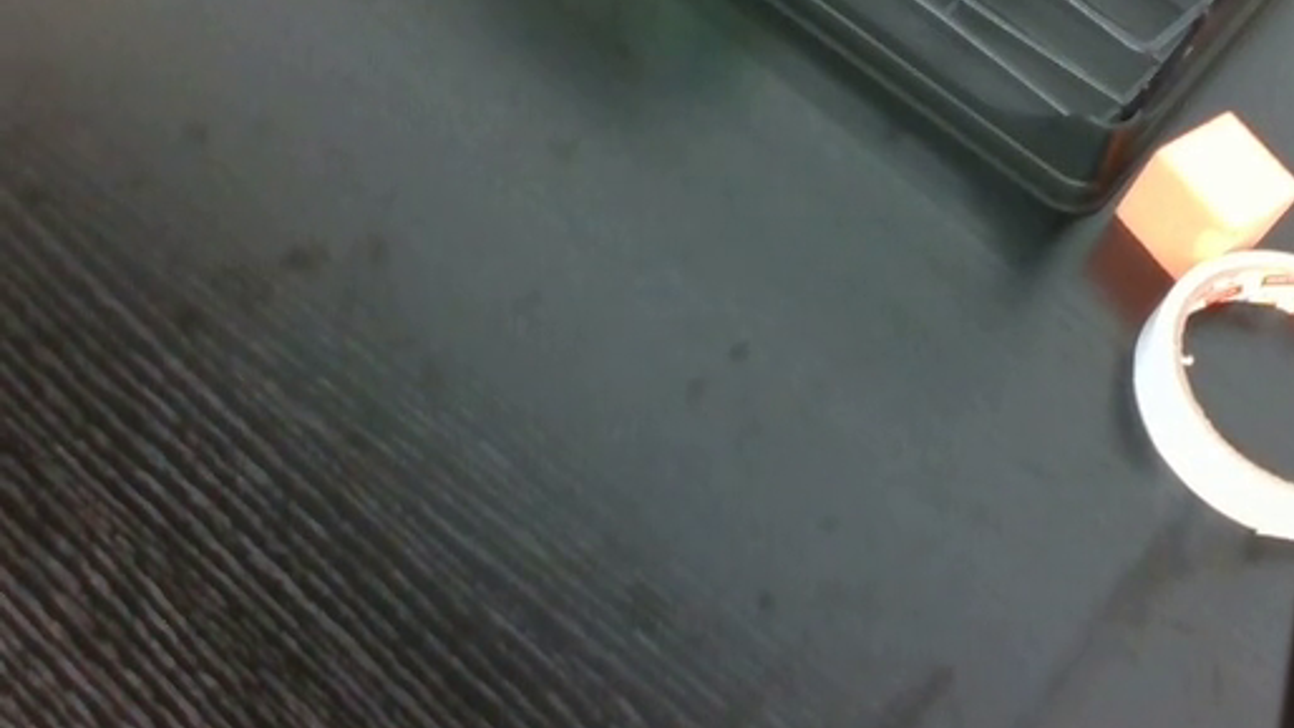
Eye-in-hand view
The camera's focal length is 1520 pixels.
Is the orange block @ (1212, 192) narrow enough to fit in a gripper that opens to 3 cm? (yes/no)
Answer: no
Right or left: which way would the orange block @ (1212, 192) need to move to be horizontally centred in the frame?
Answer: left
